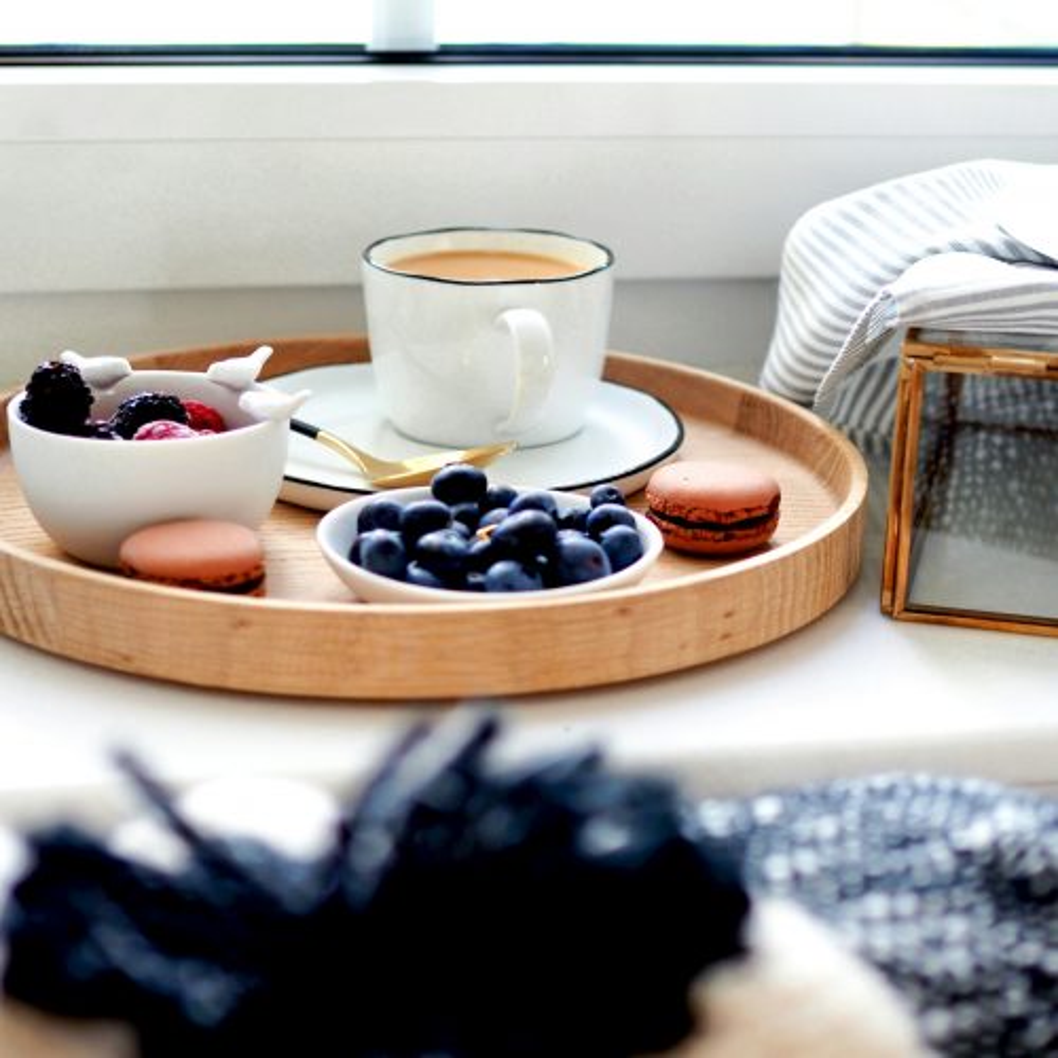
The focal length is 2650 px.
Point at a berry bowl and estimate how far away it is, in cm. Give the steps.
Pixel: (485, 544)
Endpoints: (320, 544), (659, 544)
Size in the image = 659 − 320 = 339 px
Actual size ≈ 10.6 cm
Depth = focal length × actual size / size in the image = 2650 × 10.6 / 339 = 82.9 cm
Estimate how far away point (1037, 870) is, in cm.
67.5
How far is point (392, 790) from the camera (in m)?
0.633
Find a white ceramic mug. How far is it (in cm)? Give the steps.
Pixel: (487, 333)
Endpoints: (369, 333), (608, 331)
Size in the image = √((608 − 369)² + (333 − 331)²) = 239 px
Actual size ≈ 8.6 cm
Depth = focal length × actual size / size in the image = 2650 × 8.6 / 239 = 95.4 cm
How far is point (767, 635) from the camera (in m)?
0.853
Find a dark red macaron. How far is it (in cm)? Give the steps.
Pixel: (197, 557)
Endpoints: (121, 549), (263, 561)
Size in the image = √((263 − 121)² + (561 − 549)²) = 143 px
Actual size ≈ 4.5 cm
Depth = focal length × actual size / size in the image = 2650 × 4.5 / 143 = 83.4 cm
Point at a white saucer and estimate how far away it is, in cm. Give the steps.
Pixel: (549, 466)
Endpoints: (290, 436), (676, 445)
Size in the image = √((676 − 290)² + (445 − 436)²) = 386 px
Actual size ≈ 14.2 cm
Depth = focal length × actual size / size in the image = 2650 × 14.2 / 386 = 97.5 cm
